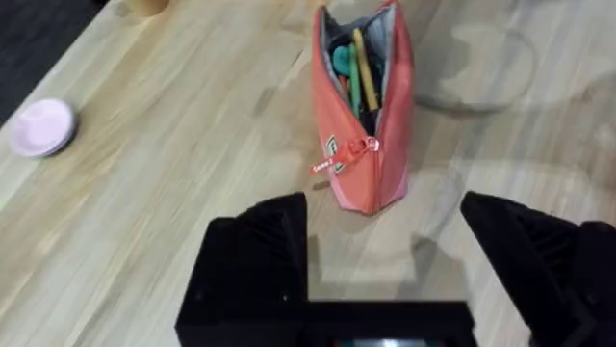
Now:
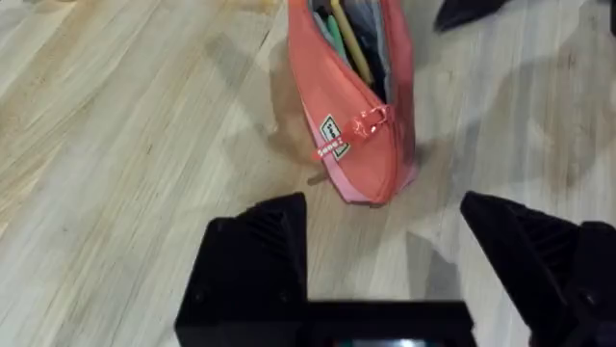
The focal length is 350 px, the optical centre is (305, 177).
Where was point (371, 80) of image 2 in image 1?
[374, 107]
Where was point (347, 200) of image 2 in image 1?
[342, 207]
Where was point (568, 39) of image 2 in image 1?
[592, 73]
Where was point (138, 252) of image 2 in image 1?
[176, 226]
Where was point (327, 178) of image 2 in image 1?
[329, 186]
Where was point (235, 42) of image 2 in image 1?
[272, 59]
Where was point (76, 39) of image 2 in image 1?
[149, 49]
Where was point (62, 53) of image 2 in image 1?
[138, 61]
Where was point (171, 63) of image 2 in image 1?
[219, 74]
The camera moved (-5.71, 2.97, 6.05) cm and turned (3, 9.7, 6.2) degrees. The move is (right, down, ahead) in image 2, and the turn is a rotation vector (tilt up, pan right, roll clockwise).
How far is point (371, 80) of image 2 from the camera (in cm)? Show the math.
Match in image 1: (374, 107)
Lens distortion: small
Corrected for the turn = (374, 107) rotated by (-3, -9.7, -6.2) degrees = (307, 123)
Disparity in x = 307 - 371 = -64 px
Pixels from centre = 307 - 305 = 2 px
Depth = (focal length · move right - pixels from centre · move ahead) / disparity = (350 · (-5.71) - 2 · 6.05) / (-64) = (-1998.5 - 12.1) / (-64) = -2010.6 / (-64) = 31.4 cm
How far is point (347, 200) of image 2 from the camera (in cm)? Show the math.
Match in image 1: (342, 207)
Lens distortion: small
Corrected for the turn = (342, 207) rotated by (-3, -9.7, -6.2) degrees = (287, 224)
Disparity in x = 287 - 347 = -60 px
Pixels from centre = 287 - 305 = -18 px
Depth = (focal length · move right - pixels from centre · move ahead) / disparity = (350 · (-5.71) - (-18) · 6.05) / (-60) = (-1998.5 - (-108.9)) / (-60) = -1889.6 / (-60) = 31.5 cm
